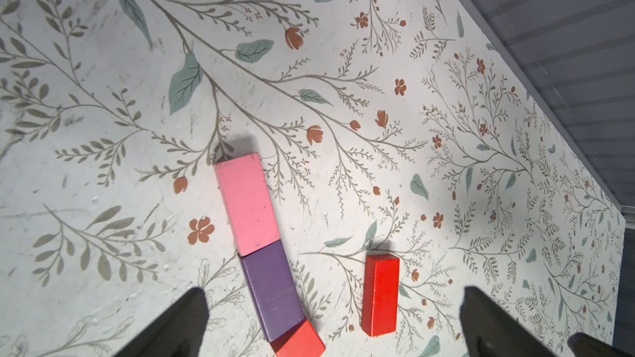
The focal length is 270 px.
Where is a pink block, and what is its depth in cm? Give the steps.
Location: (241, 180)
Opposite edges: (235, 159), (261, 247)
Size in the image = sqrt((261 - 235)^2 + (247 - 159)^2) = 92 px
Physical size ≈ 5.9 cm
Distance from the camera = focal length * physical size / size in the image = 270 * 5.9 / 92 = 17.3 cm
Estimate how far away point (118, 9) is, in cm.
15.7
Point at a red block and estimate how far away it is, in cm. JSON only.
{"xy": [381, 273], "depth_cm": 23.0}
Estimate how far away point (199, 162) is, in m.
0.175
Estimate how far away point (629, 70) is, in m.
0.358
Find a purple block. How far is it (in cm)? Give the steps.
Location: (265, 264)
Opposite edges: (259, 249), (287, 331)
Size in the image = sqrt((287 - 259)^2 + (331 - 249)^2) = 87 px
Physical size ≈ 6.0 cm
Distance from the camera = focal length * physical size / size in the image = 270 * 6.0 / 87 = 18.6 cm
